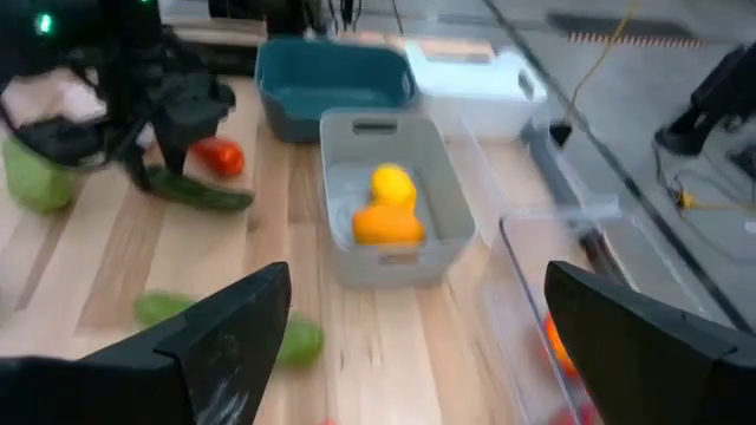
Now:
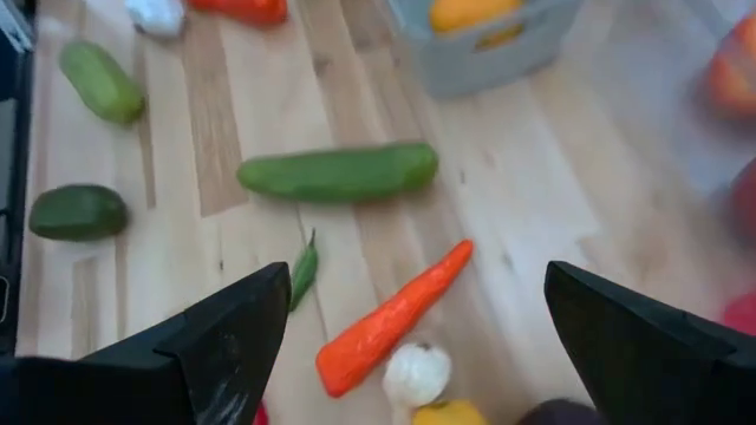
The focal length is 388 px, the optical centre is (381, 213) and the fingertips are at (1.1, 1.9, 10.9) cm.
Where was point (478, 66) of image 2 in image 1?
[381, 273]
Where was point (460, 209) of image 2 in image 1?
[332, 392]
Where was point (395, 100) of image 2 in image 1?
[307, 276]
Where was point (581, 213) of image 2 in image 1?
[432, 412]
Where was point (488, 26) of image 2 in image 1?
[391, 251]
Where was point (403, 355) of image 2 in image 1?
out of view
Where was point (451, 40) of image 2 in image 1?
[363, 254]
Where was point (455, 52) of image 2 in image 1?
[365, 261]
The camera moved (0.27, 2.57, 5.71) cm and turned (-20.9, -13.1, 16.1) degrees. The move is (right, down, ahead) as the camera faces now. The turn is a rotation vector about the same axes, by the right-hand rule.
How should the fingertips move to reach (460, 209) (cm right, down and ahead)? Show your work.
Same point in image 1: (332, 392)
Lens distortion: small, but the parallax is too slight for a reliable depth
Estimated depth ≈ 30.4 cm
Right of the camera = (x − centre x) × depth / focal length = (460 − 381) × 30.4 / 388 = 6.2 cm
Down from the camera = (y − centre y) × depth / focal length = (209 − 213) × 30.4 / 388 = -0.3 cm
Offset = (right, down, depth) − fingertips = (6.2, -0.3, 30.4) − (1.1, 1.9, 10.9) = (5.1, -2.2, 19.5) cm
Between the fingers? no
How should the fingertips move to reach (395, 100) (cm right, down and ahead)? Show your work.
Same point in image 1: (307, 276)
Lens distortion: small
Corrected for the turn = (307, 276) rotated by (20.9, 13.1, -16.1) degrees = (396, 140)
Disparity in y = 140 − 100 = 40 px
Pixels from centre = 140 − 213 = -73 px
Depth = (focal length × move down − pixels from centre × move ahead) / disparity = (388 × 2.57 − (-73) × 5.71) / 40 = (997.16 − (-416.83)) / 40 = 1413.99 / 40 = 35.3 cm
Right of the camera = (x − centre x) × depth / focal length = (395 − 381) × 35.3 / 388 = 1.3 cm
Down from the camera = (y − centre y) × depth / focal length = (100 − 213) × 35.3 / 388 = -10.3 cm
Offset = (right, down, depth) − fingertips = (1.3, -10.3, 35.3) − (1.1, 1.9, 10.9) = (0.2, -12.2, 24.4) cm
Between the fingers? no
